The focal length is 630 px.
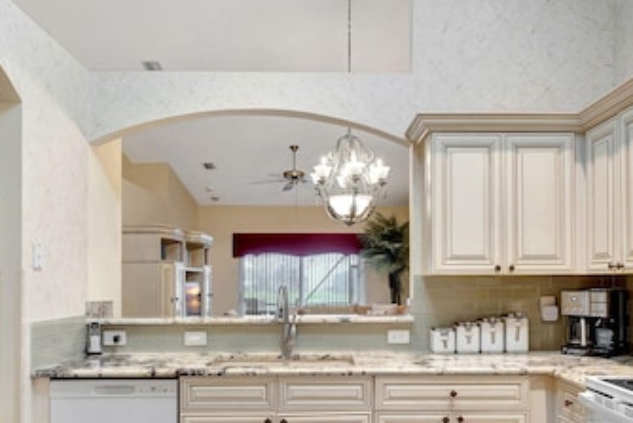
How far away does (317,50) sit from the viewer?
5412mm

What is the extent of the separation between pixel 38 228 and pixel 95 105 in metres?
0.92

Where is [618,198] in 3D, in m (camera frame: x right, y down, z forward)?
(1.40, -0.06, 2.88)

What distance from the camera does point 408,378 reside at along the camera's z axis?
9.38ft

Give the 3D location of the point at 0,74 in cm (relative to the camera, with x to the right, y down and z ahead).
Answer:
(-135, -57, 282)

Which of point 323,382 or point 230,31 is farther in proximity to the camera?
point 230,31

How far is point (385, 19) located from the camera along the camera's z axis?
190 inches

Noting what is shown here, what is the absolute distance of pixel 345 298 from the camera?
10.8 metres

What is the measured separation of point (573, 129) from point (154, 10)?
3019 millimetres

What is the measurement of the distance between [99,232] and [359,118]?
163 cm

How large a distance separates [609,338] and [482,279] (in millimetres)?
723

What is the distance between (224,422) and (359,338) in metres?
0.97

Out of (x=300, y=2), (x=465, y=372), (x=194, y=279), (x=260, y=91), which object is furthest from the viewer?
(x=194, y=279)

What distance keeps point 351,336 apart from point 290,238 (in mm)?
7045

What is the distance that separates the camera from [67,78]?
11.2ft

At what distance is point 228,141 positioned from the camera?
8.15m

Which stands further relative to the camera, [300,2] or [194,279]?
[194,279]

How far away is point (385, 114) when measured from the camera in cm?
359

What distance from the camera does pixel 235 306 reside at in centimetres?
1038

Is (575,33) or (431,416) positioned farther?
(575,33)

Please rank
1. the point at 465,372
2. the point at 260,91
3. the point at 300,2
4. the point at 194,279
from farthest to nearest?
the point at 194,279
the point at 300,2
the point at 260,91
the point at 465,372

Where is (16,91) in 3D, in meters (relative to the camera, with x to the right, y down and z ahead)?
(-1.32, -0.52, 2.89)

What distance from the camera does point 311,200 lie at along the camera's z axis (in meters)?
10.5
